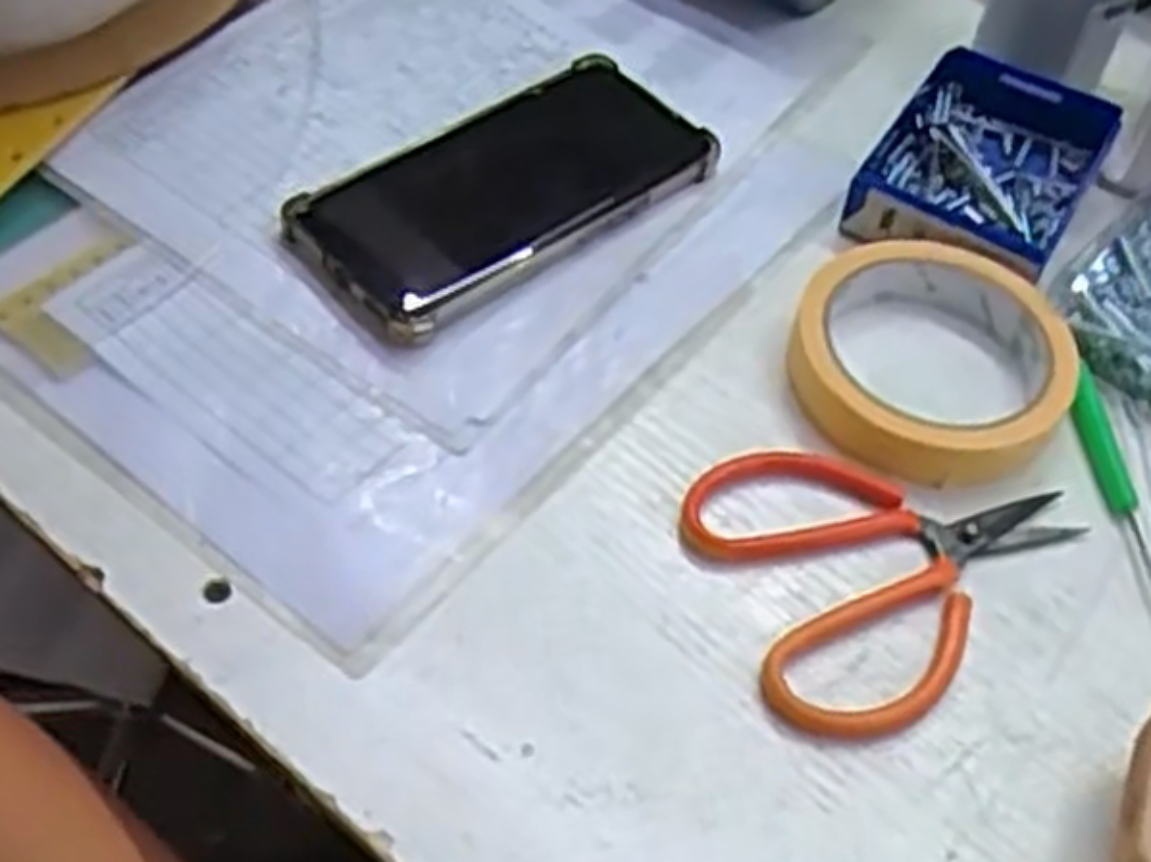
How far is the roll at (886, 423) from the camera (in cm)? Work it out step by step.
Edge pixels: (785, 362), (1078, 362)
Physical span parallel to the image plane: about 10.2 cm
Apparent span = 1078 - 785 = 293 px
Focal length: about 1350 px
Depth = focal length * physical span / apparent span = 1350 * 10.2 / 293 = 47.0 cm
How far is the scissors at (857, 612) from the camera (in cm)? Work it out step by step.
Edge pixels: (676, 527), (1087, 530)
Physical span parallel to the image plane: about 13.0 cm
Apparent span = sqrt((1087 - 676)^2 + (530 - 527)^2) = 411 px
Depth = focal length * physical span / apparent span = 1350 * 13.0 / 411 = 42.7 cm
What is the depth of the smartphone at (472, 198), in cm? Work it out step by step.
Edge pixels: (328, 283), (673, 109)
Physical span parallel to the image plane: about 15.0 cm
Apparent span = sqrt((673 - 328)^2 + (283 - 109)^2) = 386 px
Depth = focal length * physical span / apparent span = 1350 * 15.0 / 386 = 52.5 cm
